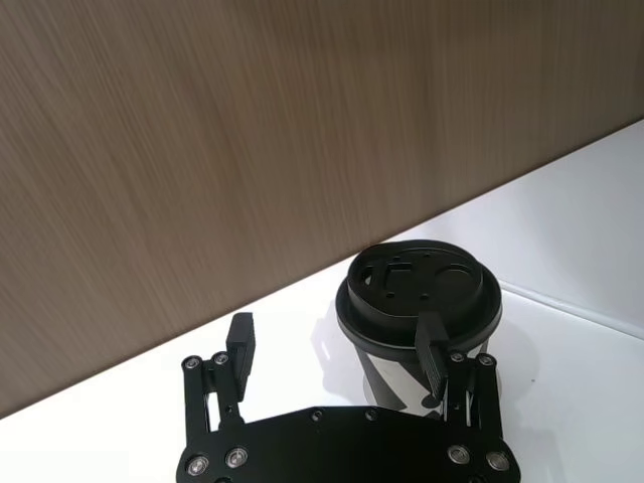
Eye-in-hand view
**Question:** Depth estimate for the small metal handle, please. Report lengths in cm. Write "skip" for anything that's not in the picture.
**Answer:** skip

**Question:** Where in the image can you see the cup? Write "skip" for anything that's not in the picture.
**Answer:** (418,303)

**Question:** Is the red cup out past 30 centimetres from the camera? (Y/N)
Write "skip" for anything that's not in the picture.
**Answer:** skip

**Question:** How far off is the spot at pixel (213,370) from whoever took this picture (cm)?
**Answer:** 15.1 centimetres

